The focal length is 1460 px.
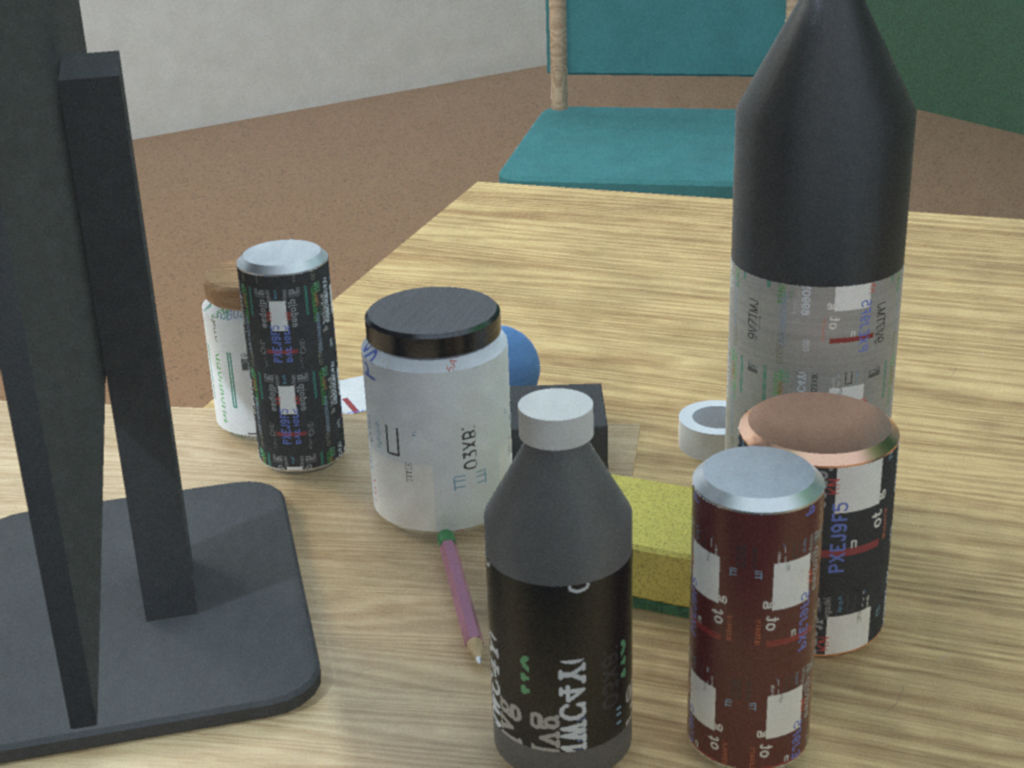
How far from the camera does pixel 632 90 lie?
4494 millimetres

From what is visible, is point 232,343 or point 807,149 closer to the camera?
point 807,149

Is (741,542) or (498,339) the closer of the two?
(741,542)

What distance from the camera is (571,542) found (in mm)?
575

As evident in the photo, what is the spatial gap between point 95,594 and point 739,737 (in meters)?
0.276

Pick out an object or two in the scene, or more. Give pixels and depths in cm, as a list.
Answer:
- pencil (461, 594): 73.9 cm
- jar (436, 406): 77.1 cm

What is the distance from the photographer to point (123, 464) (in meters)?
0.688

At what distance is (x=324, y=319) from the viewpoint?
2.791ft

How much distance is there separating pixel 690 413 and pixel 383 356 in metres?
0.222

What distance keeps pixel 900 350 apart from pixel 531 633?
52.4 centimetres

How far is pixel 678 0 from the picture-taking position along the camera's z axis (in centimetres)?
233.2

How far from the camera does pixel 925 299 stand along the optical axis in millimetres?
1113

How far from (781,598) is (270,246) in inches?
15.98

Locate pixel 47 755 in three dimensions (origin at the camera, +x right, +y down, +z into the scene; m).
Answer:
(-0.206, 0.165, 0.647)

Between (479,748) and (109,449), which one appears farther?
(109,449)

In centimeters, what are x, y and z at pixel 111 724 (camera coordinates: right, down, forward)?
(-17.9, 15.2, 65.0)

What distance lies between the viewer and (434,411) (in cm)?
77.3

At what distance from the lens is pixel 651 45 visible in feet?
7.777
